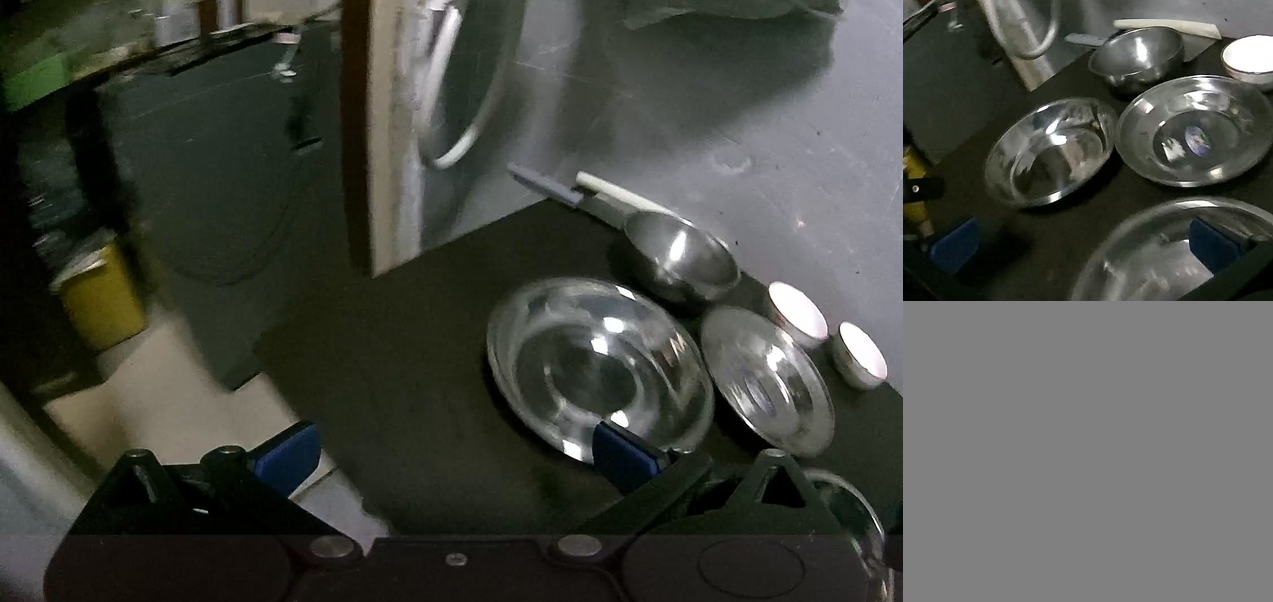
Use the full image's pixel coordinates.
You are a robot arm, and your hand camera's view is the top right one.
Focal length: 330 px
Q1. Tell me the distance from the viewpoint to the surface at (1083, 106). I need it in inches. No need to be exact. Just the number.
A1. 15

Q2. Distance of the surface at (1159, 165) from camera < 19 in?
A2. yes

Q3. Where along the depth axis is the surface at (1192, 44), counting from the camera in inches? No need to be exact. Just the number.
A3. 17

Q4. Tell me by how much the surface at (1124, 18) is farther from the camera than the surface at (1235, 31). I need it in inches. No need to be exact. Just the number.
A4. 7

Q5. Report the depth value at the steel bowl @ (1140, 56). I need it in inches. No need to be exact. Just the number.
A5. 17

